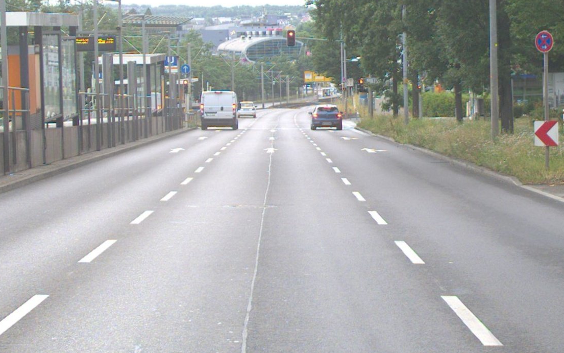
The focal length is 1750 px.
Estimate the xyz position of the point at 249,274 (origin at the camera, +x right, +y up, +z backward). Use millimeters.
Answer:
(-300, -901, -16187)

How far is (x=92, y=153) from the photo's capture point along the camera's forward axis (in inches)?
1889

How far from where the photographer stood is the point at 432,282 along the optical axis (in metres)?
15.6

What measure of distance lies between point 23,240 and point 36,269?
3.32 meters

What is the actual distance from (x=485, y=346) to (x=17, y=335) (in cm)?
319

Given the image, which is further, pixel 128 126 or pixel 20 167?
pixel 128 126

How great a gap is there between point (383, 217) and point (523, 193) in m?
6.76

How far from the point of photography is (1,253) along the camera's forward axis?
728 inches

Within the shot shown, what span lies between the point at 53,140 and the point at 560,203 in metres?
15.8

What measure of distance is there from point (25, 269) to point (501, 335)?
613cm

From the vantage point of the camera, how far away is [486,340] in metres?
11.9

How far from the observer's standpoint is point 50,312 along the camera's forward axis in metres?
13.3

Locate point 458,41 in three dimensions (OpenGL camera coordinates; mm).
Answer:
(5843, 4451, -57885)

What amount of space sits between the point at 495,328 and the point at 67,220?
482 inches

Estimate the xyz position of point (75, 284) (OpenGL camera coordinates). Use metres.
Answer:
(-1.81, -0.94, -15.36)

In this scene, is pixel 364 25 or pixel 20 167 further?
pixel 364 25

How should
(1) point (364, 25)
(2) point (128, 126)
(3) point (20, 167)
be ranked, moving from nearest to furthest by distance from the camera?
(3) point (20, 167) < (2) point (128, 126) < (1) point (364, 25)

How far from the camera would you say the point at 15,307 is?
44.4 feet

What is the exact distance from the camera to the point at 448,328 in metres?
12.4

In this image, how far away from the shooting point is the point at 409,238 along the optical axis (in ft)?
67.3

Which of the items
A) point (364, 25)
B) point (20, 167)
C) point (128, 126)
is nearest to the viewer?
point (20, 167)

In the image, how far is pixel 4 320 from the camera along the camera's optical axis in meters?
12.8
